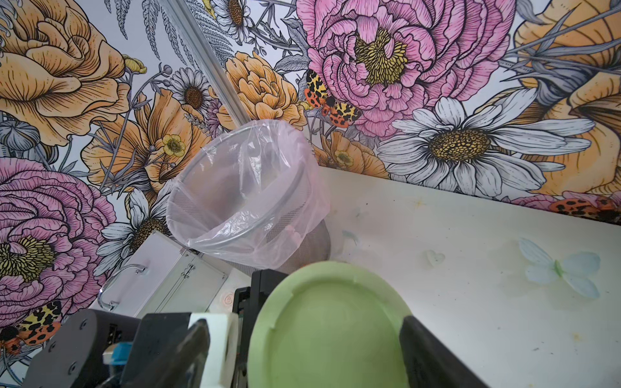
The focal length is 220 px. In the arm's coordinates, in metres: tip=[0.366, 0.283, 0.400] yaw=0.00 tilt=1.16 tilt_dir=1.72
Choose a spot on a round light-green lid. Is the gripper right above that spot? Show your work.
Round light-green lid: pixel (331, 328)
Where the gripper would land: (313, 331)
Gap right in the picture ≈ 0.009 m
Gap up in the picture ≈ 0.001 m
Picture right, in the arm's axes = (cos(yaw), sin(yaw)) = (cos(0.00), sin(0.00)) = (1.000, 0.000)
Picture up, in the arm's axes = (-sin(yaw), cos(yaw)) = (0.000, 1.000)
Move = gap right × picture right + gap up × picture up = 0.009 × (1.000, 0.000) + 0.001 × (0.000, 1.000) = (0.009, 0.001) m
New position = tip + move = (0.366, 0.283) + (0.009, 0.001) = (0.375, 0.284) m
Length of the move = √(0.009² + 0.001²) = 0.009 m
Lined up (within 0.02 m)? 0.009 < 0.02, so yes
